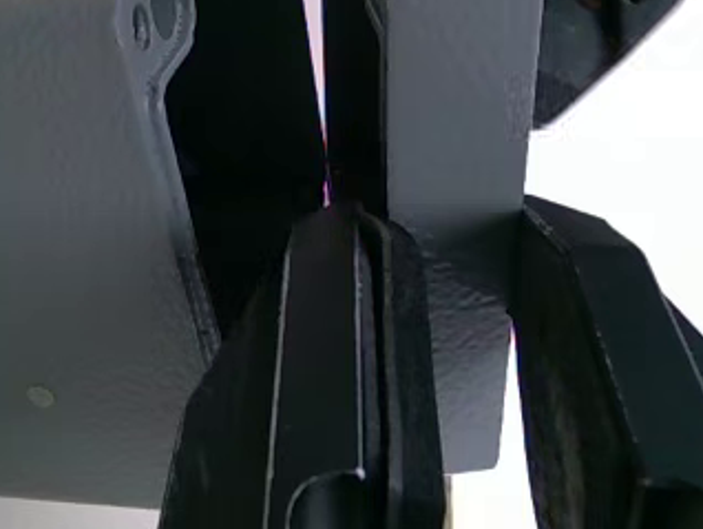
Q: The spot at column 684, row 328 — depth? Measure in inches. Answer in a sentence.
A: The depth of the spot at column 684, row 328 is 2.9 inches.
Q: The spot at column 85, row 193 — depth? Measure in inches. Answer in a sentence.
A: The depth of the spot at column 85, row 193 is 3.3 inches.
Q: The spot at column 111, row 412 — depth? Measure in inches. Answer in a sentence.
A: The depth of the spot at column 111, row 412 is 3.9 inches.
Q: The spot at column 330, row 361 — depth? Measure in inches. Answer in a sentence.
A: The depth of the spot at column 330, row 361 is 2.6 inches.
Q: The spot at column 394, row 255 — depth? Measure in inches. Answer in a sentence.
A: The depth of the spot at column 394, row 255 is 3.1 inches.
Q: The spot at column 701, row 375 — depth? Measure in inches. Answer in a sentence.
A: The depth of the spot at column 701, row 375 is 2.7 inches.
